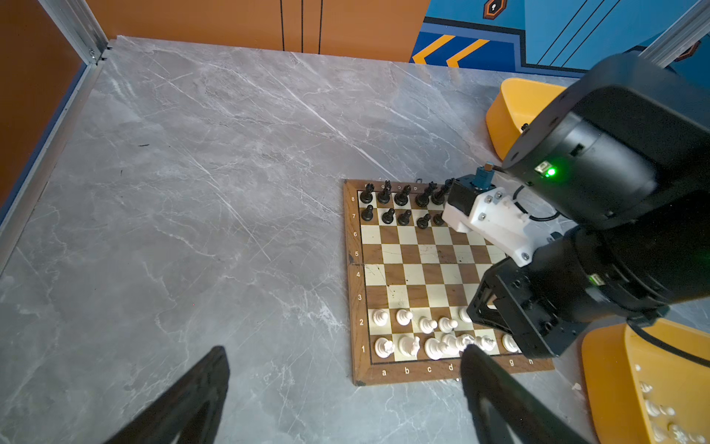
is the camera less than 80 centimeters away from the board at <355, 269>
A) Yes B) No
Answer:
A) Yes
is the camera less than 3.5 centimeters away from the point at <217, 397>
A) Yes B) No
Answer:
B) No
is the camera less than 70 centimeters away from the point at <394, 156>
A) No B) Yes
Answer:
B) Yes
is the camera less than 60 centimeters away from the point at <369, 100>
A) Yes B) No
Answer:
A) Yes
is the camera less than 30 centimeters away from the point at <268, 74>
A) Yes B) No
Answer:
B) No
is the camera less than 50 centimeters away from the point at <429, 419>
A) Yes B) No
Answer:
A) Yes
